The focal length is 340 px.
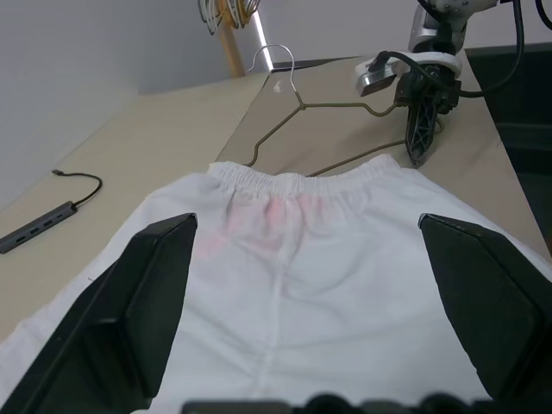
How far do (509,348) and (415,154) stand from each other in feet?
1.203

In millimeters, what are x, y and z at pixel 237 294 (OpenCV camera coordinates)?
(-35, 86, 336)

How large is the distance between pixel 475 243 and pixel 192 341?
286 millimetres

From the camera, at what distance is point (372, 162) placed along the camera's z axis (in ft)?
1.322

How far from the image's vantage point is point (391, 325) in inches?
10.95

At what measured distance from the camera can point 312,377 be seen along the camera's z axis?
26.5cm

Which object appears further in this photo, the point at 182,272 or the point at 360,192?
the point at 360,192

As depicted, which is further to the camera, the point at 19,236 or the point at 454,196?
the point at 19,236

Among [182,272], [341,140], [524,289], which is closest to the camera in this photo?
[524,289]

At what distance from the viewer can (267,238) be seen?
377mm

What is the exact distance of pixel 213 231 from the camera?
1.326 ft

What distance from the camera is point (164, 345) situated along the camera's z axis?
0.248 feet

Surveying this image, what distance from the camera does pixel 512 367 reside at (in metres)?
0.065

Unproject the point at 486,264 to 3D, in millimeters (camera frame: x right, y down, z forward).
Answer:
(47, 12, 74)

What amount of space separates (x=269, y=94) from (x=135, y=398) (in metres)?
0.707

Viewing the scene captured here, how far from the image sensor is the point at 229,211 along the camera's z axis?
1.382 ft

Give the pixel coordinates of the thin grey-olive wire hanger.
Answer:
(336,105)

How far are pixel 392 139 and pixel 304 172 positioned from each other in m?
0.130
